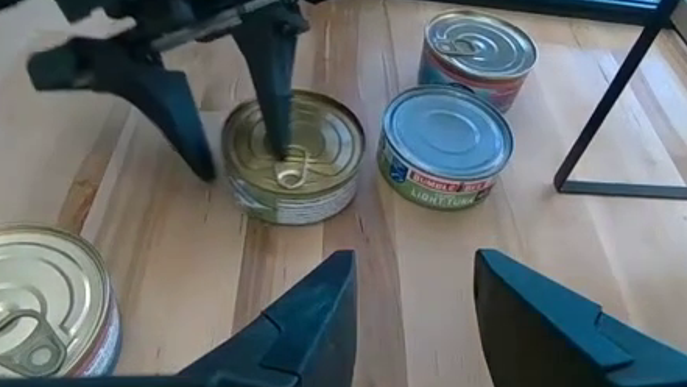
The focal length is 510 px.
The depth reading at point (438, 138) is 12.4 inches.
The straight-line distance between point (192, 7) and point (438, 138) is 6.2 inches.
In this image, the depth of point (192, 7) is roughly 10.2 inches.
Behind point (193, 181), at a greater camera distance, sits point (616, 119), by 3.2 inches.
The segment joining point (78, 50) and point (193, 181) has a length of 3.7 inches.
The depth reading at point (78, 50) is 10.8 inches.
